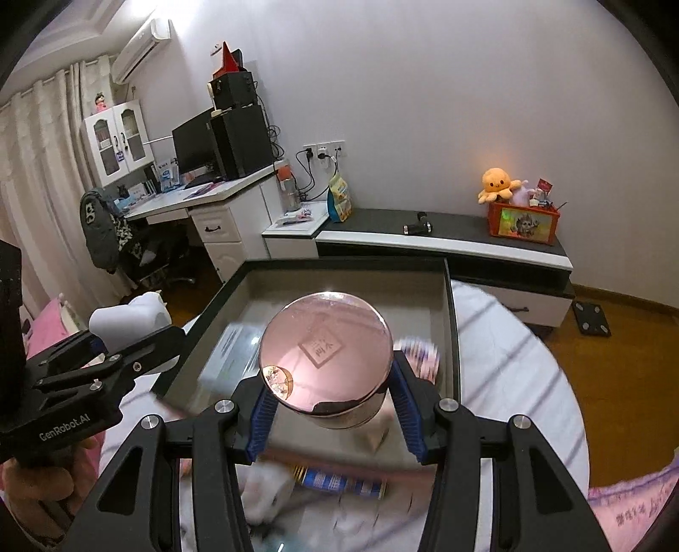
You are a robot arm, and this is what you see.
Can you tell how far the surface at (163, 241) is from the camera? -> 1567 mm
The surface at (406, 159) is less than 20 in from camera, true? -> No
